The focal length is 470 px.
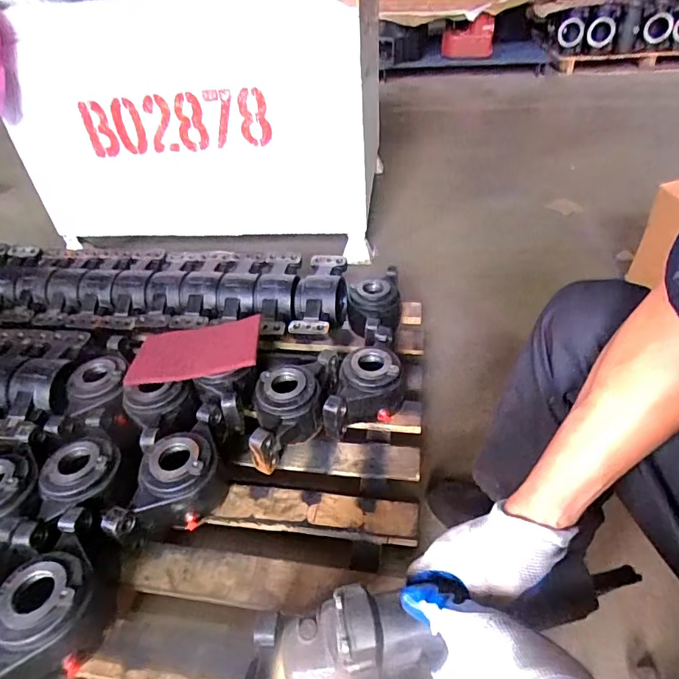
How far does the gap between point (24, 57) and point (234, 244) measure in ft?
2.283

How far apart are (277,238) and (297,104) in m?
0.441

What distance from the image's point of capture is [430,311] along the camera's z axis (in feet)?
3.983

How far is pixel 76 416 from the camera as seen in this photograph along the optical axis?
0.780m

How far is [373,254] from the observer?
146.2 centimetres

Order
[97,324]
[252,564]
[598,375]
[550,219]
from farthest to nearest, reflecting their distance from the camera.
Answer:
1. [550,219]
2. [97,324]
3. [252,564]
4. [598,375]

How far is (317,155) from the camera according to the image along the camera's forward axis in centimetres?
131.7

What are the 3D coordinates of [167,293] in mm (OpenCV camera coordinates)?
(-379, -101, 1025)

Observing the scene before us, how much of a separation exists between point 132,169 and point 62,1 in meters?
0.397

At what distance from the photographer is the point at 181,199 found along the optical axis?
1.394 meters

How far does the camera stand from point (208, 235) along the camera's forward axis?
148.5 centimetres

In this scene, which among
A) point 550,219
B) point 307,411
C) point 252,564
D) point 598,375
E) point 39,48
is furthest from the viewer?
point 550,219

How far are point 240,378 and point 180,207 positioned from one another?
0.813 m

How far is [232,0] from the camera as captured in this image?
1.032 metres

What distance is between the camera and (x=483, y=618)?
319 mm

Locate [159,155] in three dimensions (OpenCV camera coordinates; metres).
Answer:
(-0.499, -0.509, 1.288)

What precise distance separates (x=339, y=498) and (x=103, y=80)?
1178 millimetres

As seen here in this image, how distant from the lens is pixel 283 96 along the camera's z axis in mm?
1167

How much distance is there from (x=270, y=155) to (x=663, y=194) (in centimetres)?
99.7

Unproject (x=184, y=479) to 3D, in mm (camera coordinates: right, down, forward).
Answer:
(-217, 196, 651)

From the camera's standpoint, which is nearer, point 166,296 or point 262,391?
point 262,391

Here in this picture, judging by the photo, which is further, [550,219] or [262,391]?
[550,219]

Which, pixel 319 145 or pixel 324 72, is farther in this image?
pixel 319 145
